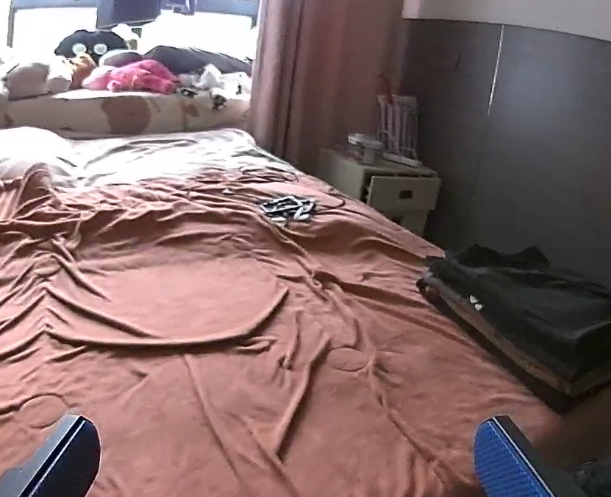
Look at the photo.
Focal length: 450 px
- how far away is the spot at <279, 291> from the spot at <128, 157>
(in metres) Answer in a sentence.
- The segment joining the spot at <128, 157> and the spot at <279, 291> has a length of 0.89m.
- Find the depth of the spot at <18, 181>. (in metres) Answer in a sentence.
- Relative to the camera, the spot at <18, 181> sits at a depth of 0.93m.
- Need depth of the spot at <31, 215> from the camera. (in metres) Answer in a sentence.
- The z-distance from the camera to the spot at <31, 215> is 0.79m.
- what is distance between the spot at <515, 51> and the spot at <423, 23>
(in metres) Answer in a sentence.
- A string stretched from the spot at <515, 51> to the spot at <423, 23> would measure 0.56m.
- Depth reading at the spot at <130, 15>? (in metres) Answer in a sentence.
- The camera is separated from the spot at <130, 15> by 1.62m.
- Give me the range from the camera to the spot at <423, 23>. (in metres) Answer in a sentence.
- From the viewpoint of this photo, the spot at <423, 23> is 1.95m away.
